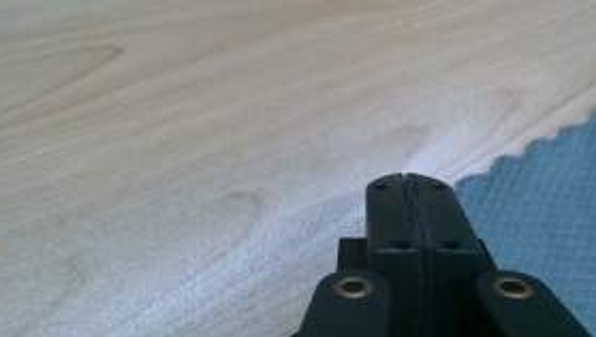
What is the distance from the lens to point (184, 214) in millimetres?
118

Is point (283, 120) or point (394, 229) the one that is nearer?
point (394, 229)

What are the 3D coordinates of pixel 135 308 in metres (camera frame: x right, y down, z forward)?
(-0.036, 0.031, 0.107)

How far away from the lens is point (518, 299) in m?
0.064

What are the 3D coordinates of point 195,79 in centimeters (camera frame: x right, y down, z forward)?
(-2.9, -2.5, 14.0)

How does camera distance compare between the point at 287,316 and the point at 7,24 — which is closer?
the point at 287,316

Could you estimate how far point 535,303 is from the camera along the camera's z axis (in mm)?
63

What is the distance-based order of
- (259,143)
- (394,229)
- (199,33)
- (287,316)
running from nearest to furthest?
(394,229) → (287,316) → (259,143) → (199,33)

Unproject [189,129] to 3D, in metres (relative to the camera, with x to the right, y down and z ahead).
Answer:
(-0.029, -0.011, 0.131)

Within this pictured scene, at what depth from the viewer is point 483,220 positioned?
3.86 inches

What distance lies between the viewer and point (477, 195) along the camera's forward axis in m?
0.106

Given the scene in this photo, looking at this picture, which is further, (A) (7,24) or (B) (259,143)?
(A) (7,24)

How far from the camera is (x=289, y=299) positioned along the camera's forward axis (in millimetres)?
107

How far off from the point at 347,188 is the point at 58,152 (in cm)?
7.5

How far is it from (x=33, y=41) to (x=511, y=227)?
142 millimetres

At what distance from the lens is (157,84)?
5.49 inches

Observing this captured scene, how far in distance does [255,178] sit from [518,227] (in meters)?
0.066

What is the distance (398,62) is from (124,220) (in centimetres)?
9.0

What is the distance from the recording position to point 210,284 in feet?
0.358

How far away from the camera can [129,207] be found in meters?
0.119

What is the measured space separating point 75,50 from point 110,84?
0.056 ft

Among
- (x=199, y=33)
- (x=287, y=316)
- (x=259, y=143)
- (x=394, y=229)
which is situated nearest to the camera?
(x=394, y=229)
